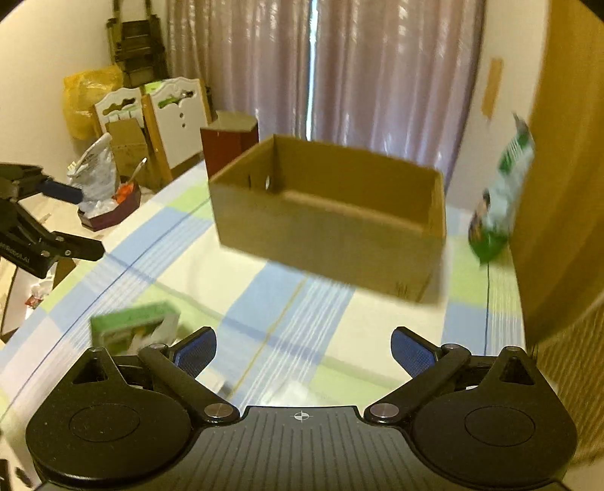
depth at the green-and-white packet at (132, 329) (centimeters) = 25.7
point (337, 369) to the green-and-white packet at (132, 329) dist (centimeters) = 24.1
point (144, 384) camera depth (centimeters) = 7.3
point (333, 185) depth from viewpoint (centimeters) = 54.8
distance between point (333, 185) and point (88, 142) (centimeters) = 149.0
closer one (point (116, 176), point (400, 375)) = point (400, 375)
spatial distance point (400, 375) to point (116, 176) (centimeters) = 129.8
